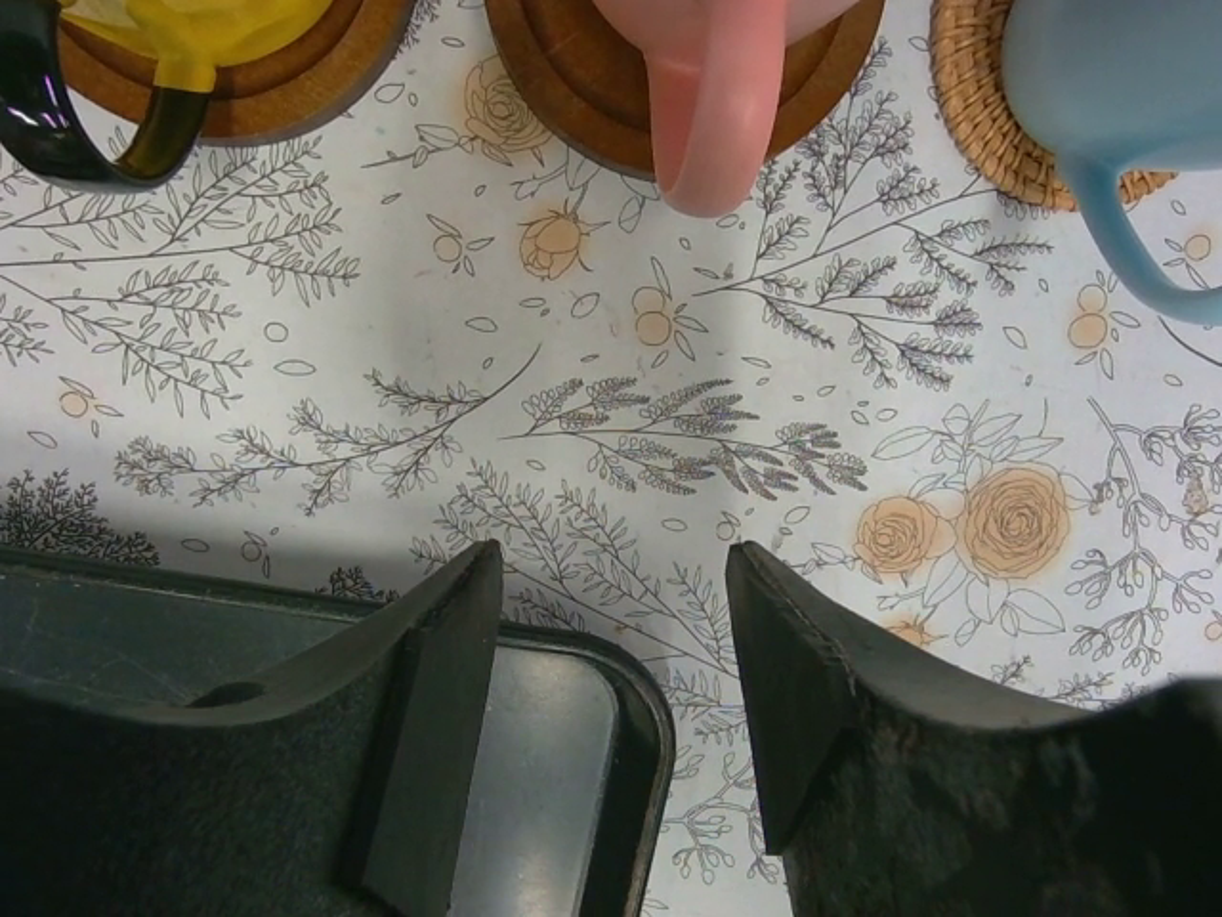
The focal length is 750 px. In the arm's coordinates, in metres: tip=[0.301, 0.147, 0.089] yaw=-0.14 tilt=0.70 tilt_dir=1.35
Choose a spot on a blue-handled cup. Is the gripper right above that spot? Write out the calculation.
Blue-handled cup: at (1089, 77)
Spot straight below the gripper: (598, 480)
Offset right in the picture ≈ 0.116 m
Offset up in the picture ≈ 0.104 m
Picture right, in the arm's axes = (cos(yaw), sin(yaw)) = (cos(-0.14), sin(-0.14)) = (0.990, -0.140)
Picture up, in the arm's axes = (-sin(yaw), cos(yaw)) = (0.140, 0.990)
Move = offset right · picture right + offset up · picture up = 0.116 · (0.990, -0.140) + 0.104 · (0.140, 0.990) = (0.129, 0.087) m
Goal = tip + move = (0.301, 0.147) + (0.129, 0.087) = (0.430, 0.234) m
Length of the move = √(0.129² + 0.087²) = 0.156 m
Lined up (within 0.02 m)? 0.156 ≥ 0.02, so no
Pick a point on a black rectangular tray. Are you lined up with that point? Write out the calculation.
Black rectangular tray: at (650, 765)
Spot straight below the gripper: (598, 480)
Offset right in the picture ≈ 0.015 m
Offset up in the picture ≈ -0.087 m
Picture right, in the arm's axes = (cos(yaw), sin(yaw)) = (cos(-0.14), sin(-0.14)) = (0.990, -0.140)
Picture up, in the arm's axes = (-sin(yaw), cos(yaw)) = (0.140, 0.990)
Move = offset right · picture right + offset up · picture up = 0.015 · (0.990, -0.140) + (-0.087) · (0.140, 0.990) = (0.003, -0.088) m
Goal = tip + move = (0.301, 0.147) + (0.003, -0.088) = (0.304, 0.059) m
Length of the move = √(0.003² + (-0.088)²) = 0.088 m
Lined up (within 0.02 m)? 0.088 ≥ 0.02, so no
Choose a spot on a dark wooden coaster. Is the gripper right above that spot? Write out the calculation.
Dark wooden coaster: at (554, 77)
Spot straight below the gripper: (598, 480)
Offset right in the picture ≈ -0.011 m
Offset up in the picture ≈ 0.113 m
Picture right, in the arm's axes = (cos(yaw), sin(yaw)) = (cos(-0.14), sin(-0.14)) = (0.990, -0.140)
Picture up, in the arm's axes = (-sin(yaw), cos(yaw)) = (0.140, 0.990)
Move = offset right · picture right + offset up · picture up = -0.011 · (0.990, -0.140) + 0.113 · (0.140, 0.990) = (0.005, 0.113) m
Goal = tip + move = (0.301, 0.147) + (0.005, 0.113) = (0.306, 0.260) m
Length of the move = √(0.005² + 0.113²) = 0.113 m
Lined up (within 0.02 m)? 0.113 ≥ 0.02, so no
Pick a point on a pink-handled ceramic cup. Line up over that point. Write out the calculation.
Pink-handled ceramic cup: at (707, 115)
Spot straight below the gripper: (598, 480)
Offset right in the picture ≈ 0.015 m
Offset up in the picture ≈ 0.080 m
Picture right, in the arm's axes = (cos(yaw), sin(yaw)) = (cos(-0.14), sin(-0.14)) = (0.990, -0.140)
Picture up, in the arm's axes = (-sin(yaw), cos(yaw)) = (0.140, 0.990)
Move = offset right · picture right + offset up · picture up = 0.015 · (0.990, -0.140) + 0.080 · (0.140, 0.990) = (0.026, 0.077) m
Goal = tip + move = (0.301, 0.147) + (0.026, 0.077) = (0.327, 0.224) m
Length of the move = √(0.026² + 0.077²) = 0.081 m
Lined up to begin with (within 0.02 m)? 0.081 ≥ 0.02, so no
